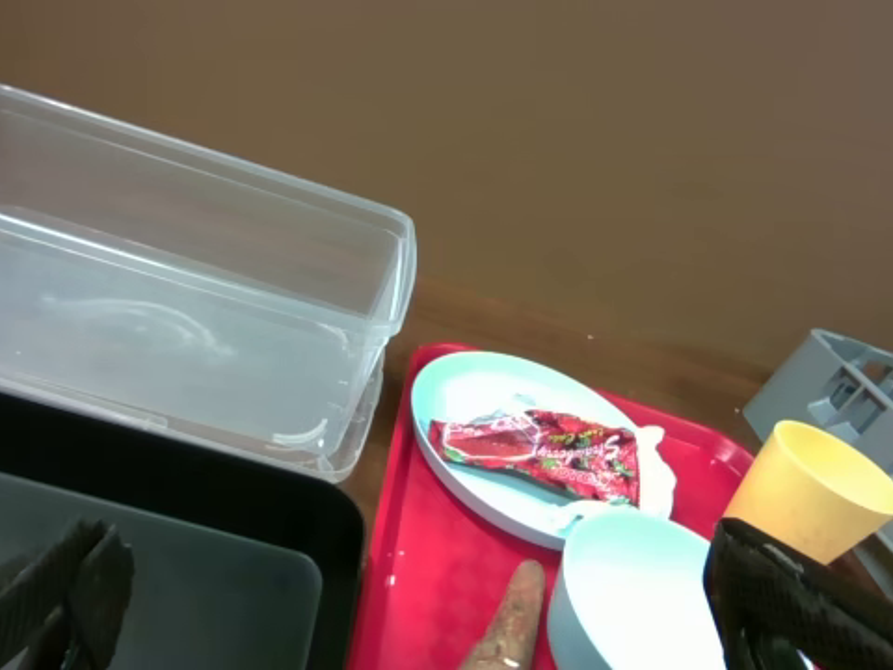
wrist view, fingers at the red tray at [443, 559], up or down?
down

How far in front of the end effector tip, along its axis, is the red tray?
around 16.1cm

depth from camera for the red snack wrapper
around 37.8cm

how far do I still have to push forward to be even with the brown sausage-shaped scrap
around 10.3cm

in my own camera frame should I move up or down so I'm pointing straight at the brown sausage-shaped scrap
down

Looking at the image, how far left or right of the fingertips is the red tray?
1.4cm right

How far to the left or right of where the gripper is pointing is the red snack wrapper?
7.6cm right

